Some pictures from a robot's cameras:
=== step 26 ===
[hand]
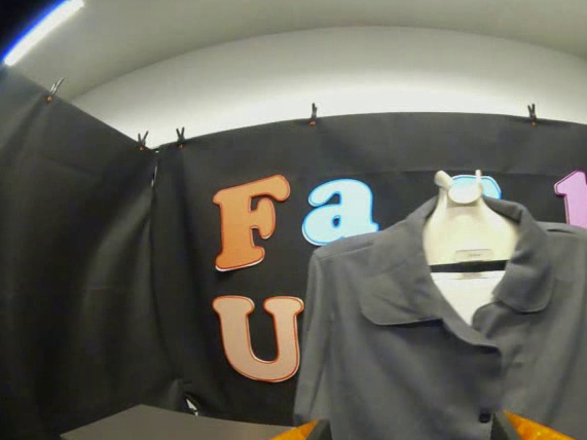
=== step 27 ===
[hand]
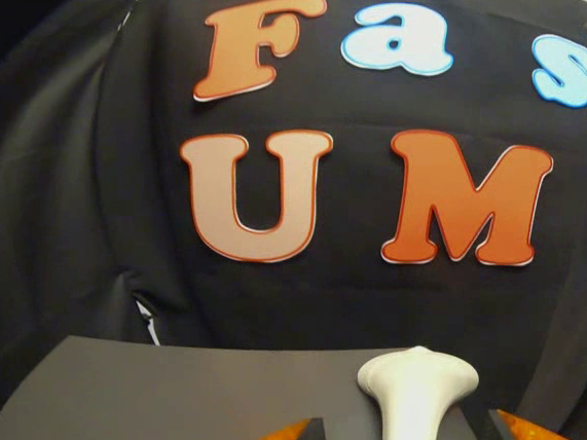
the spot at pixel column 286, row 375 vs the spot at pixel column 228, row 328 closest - the spot at pixel column 286, row 375
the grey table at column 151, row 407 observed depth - 0.9 ft
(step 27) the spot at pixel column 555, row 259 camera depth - 2.0 ft
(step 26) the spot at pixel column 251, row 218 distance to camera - 4.0 ft
